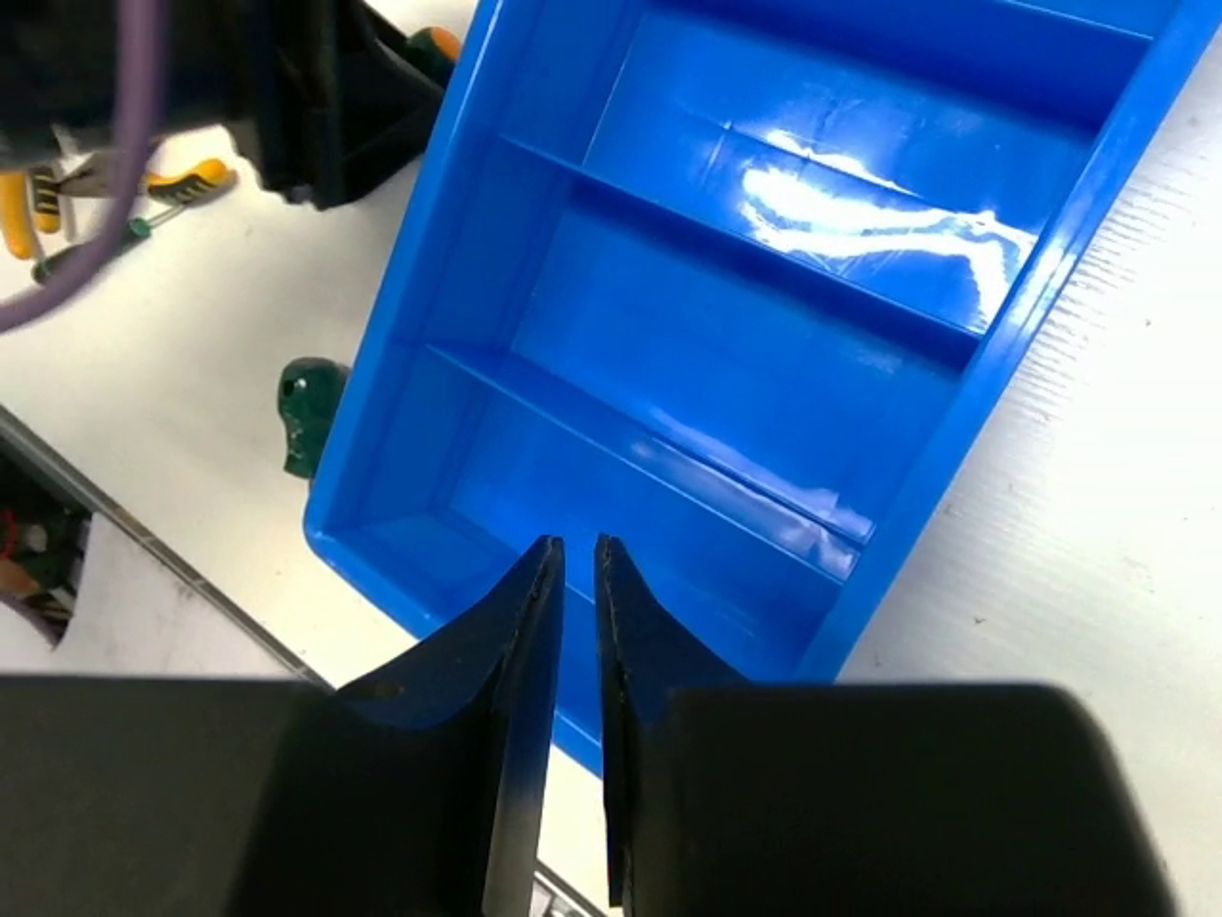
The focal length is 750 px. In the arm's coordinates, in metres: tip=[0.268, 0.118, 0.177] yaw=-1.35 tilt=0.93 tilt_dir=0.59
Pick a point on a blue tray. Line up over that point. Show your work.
Blue tray: at (732, 262)
Spot straight below the gripper: (753, 502)
Error right in the image ≈ -0.017 m
Error up in the image ≈ 0.091 m
Image right, in the arm's axes = (cos(yaw), sin(yaw)) = (cos(-1.35), sin(-1.35)) = (0.219, -0.976)
Image up, in the arm's axes = (-sin(yaw), cos(yaw)) = (0.976, 0.219)
Move = error right · image right + error up · image up = -0.017 · (0.219, -0.976) + 0.091 · (0.976, 0.219) = (0.085, 0.037) m
Goal = tip + move = (0.268, 0.118) + (0.085, 0.037) = (0.353, 0.155) m
Length of the move = √(0.085² + 0.037²) = 0.093 m
Lined up before the move (within 0.02 m)? 0.093 ≥ 0.02, so no
